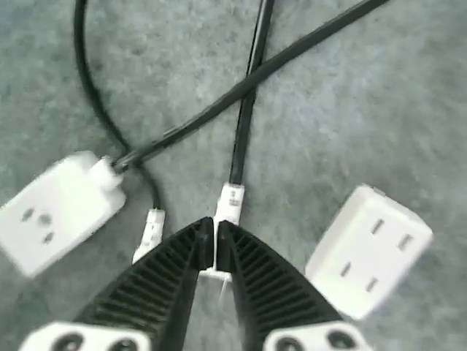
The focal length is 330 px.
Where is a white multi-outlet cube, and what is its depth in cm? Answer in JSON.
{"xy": [369, 253], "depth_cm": 13.9}
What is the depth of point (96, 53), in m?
0.156
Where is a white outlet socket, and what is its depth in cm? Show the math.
Position in the image: (58, 208)
Opposite edges: (36, 179), (84, 240)
Span in the image = √((84 − 36)² + (240 − 179)²) = 78 px
Physical span ≈ 3.3 cm
Depth = focal length × physical span / span in the image = 330 × 3.3 / 78 = 14.0 cm
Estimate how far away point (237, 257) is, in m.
0.109
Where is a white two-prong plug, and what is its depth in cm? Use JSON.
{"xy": [228, 200], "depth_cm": 15.7}
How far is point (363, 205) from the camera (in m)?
0.139
